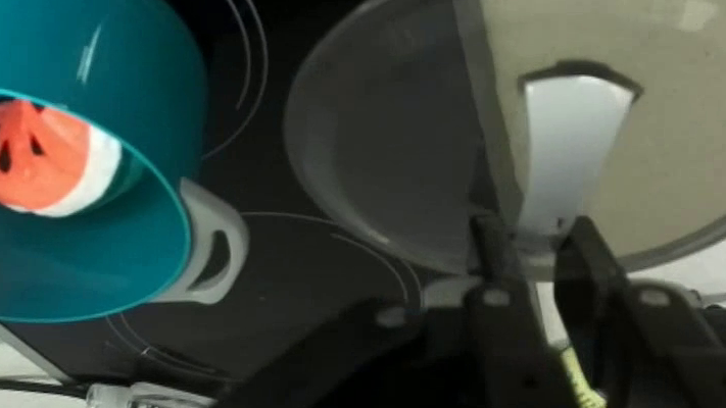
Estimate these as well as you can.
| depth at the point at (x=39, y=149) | 0.26 metres. |
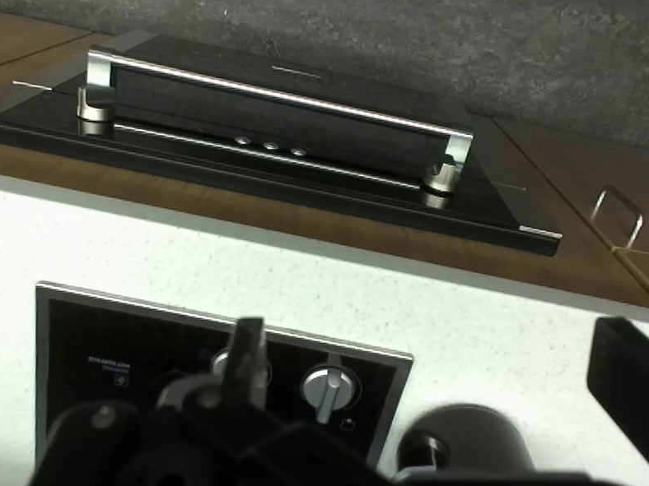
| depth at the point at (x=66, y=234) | 0.45 metres. |
